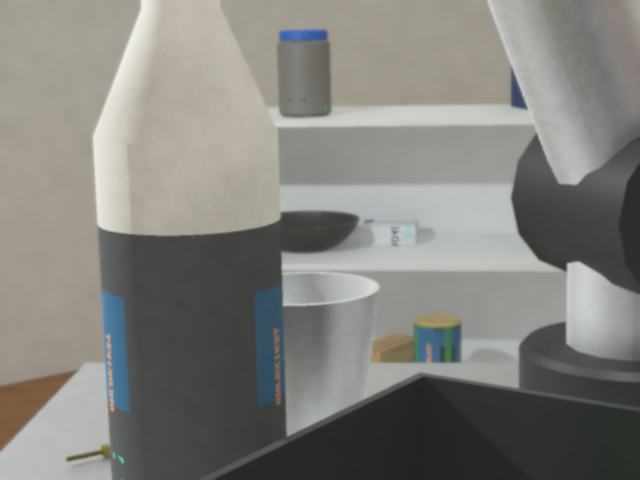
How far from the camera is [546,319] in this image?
6.904 ft

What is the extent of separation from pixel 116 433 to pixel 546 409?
179 mm

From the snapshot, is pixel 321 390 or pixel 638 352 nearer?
pixel 321 390

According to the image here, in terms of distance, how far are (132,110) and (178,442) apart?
13.3cm

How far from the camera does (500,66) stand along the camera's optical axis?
4598 mm

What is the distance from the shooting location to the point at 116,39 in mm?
3646

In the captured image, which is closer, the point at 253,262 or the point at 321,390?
the point at 253,262

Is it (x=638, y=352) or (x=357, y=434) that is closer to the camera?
(x=357, y=434)

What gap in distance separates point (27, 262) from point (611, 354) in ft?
9.893

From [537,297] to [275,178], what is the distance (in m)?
1.636

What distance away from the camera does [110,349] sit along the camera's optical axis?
51.6 centimetres

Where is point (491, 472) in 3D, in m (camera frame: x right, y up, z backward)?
(0.074, -0.101, -0.543)

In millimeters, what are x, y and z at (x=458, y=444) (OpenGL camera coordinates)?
(61, -90, -550)

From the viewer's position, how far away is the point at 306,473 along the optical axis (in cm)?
48.5

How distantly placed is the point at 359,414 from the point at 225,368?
0.059 metres

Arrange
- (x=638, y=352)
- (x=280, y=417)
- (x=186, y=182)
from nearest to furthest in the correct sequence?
1. (x=186, y=182)
2. (x=280, y=417)
3. (x=638, y=352)

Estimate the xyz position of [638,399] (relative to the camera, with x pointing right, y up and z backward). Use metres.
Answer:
(0.175, -0.088, -0.691)

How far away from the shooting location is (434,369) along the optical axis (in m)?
0.833

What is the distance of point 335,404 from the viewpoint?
63.0cm

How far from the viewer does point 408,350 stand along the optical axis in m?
2.031

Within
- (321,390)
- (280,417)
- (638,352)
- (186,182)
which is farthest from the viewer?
(638,352)

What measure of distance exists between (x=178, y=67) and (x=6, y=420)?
9.558ft

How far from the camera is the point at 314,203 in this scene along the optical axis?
2123 mm
